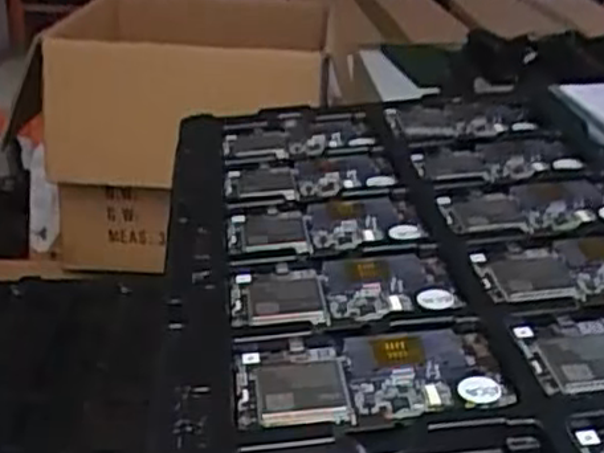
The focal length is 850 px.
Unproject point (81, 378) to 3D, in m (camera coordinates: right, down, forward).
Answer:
(-0.251, 0.173, 0.981)

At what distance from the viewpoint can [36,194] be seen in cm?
177.8

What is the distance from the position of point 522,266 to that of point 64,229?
832 mm

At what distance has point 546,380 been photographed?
39.6 cm

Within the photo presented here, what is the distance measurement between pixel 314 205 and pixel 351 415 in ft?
0.771

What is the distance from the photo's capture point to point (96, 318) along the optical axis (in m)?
1.086

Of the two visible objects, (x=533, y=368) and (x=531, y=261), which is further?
(x=531, y=261)

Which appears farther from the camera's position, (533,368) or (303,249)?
(303,249)

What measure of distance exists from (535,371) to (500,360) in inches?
0.71

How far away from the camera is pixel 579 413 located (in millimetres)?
370

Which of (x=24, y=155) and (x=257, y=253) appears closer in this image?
(x=257, y=253)

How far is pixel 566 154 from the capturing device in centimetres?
64.8

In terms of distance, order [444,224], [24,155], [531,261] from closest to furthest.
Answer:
1. [531,261]
2. [444,224]
3. [24,155]

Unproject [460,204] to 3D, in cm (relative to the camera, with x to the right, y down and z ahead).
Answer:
(10.9, -1.5, 58.1)

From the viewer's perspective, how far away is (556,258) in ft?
1.682

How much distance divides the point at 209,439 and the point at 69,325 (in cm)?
77.2

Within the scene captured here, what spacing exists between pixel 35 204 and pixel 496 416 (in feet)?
5.263

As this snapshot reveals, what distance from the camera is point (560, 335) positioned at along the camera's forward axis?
1.417 feet

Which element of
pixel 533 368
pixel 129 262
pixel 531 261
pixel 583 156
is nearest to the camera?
pixel 533 368

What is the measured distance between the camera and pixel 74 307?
3.699 ft

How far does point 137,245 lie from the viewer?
46.12 inches

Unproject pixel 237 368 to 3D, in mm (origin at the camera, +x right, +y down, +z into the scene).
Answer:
(-32, 70, 420)

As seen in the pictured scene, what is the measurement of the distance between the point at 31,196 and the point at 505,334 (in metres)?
1.523
